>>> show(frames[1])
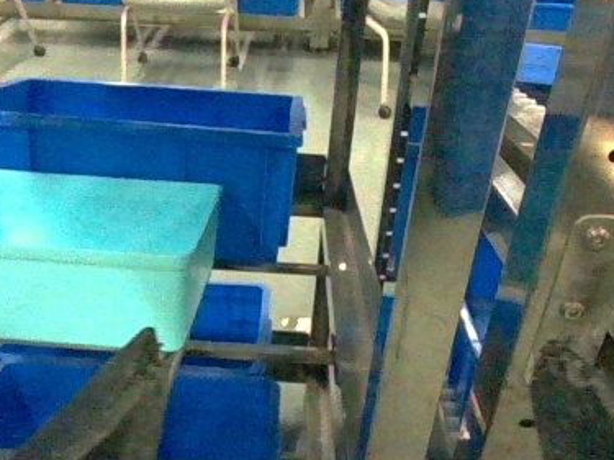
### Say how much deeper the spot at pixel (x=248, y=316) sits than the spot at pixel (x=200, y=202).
Measured from the camera, the spot at pixel (x=248, y=316) sits behind the spot at pixel (x=200, y=202) by 47.5 cm.

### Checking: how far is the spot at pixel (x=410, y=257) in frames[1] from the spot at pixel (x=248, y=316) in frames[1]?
The distance separating the spot at pixel (x=410, y=257) in frames[1] and the spot at pixel (x=248, y=316) in frames[1] is roughly 95.1 cm.

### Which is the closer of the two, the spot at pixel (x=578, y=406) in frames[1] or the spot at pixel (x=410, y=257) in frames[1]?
Comparing the spot at pixel (x=578, y=406) in frames[1] with the spot at pixel (x=410, y=257) in frames[1], the nearer to the camera is the spot at pixel (x=578, y=406) in frames[1].

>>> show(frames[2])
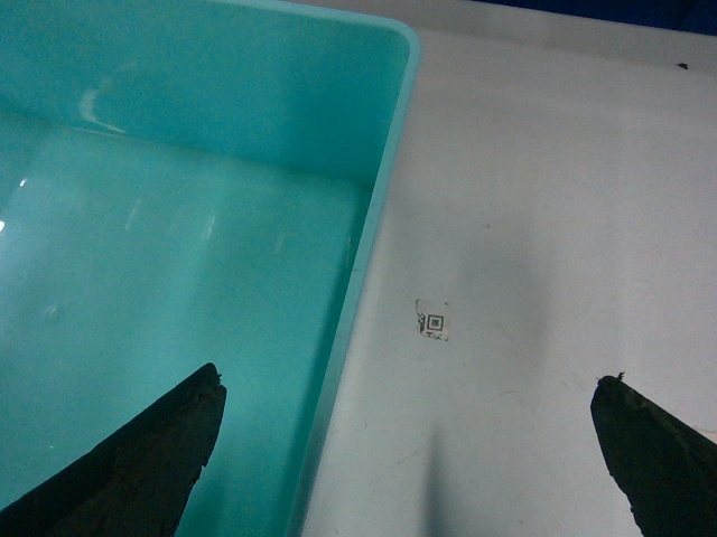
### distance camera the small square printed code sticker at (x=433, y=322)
The z-distance from the camera to the small square printed code sticker at (x=433, y=322) is 22.1 cm.

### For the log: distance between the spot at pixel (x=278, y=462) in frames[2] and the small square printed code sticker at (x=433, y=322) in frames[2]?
From the spot at pixel (x=278, y=462) in frames[2] to the small square printed code sticker at (x=433, y=322) in frames[2] it is 9.6 cm.

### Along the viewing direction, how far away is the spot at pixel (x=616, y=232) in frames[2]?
Relative to the camera, the spot at pixel (x=616, y=232) in frames[2] sits at a depth of 23.9 cm.

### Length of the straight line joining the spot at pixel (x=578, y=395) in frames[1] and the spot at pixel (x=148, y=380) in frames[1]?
As the crow flies, the spot at pixel (x=578, y=395) in frames[1] to the spot at pixel (x=148, y=380) in frames[1] is 5.6 cm.

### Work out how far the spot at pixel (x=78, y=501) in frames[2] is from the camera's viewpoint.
Looking through the camera, the spot at pixel (x=78, y=501) in frames[2] is about 6.3 cm away.

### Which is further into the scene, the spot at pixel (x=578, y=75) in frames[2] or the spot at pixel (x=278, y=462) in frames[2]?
When the spot at pixel (x=578, y=75) in frames[2] and the spot at pixel (x=278, y=462) in frames[2] are compared by camera distance, the farther is the spot at pixel (x=578, y=75) in frames[2].

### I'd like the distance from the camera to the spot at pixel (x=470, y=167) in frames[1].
From where the picture was taken, the spot at pixel (x=470, y=167) in frames[1] is about 31.1 cm away.

